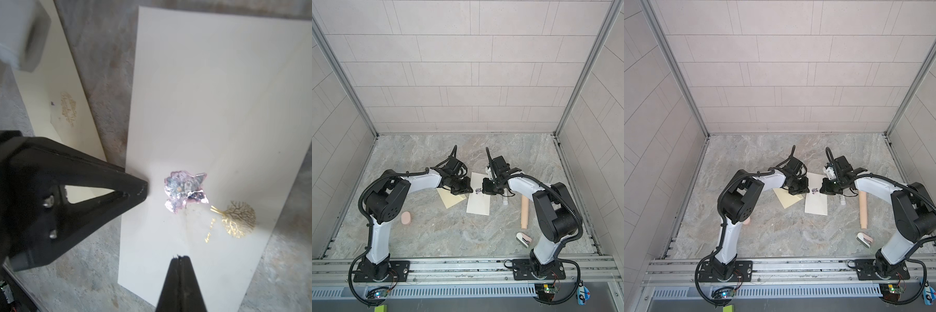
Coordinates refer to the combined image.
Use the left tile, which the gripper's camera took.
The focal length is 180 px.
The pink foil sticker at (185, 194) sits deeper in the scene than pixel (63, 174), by 25 mm.
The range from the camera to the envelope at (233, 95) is 103 mm.
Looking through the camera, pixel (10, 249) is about 104 mm away.
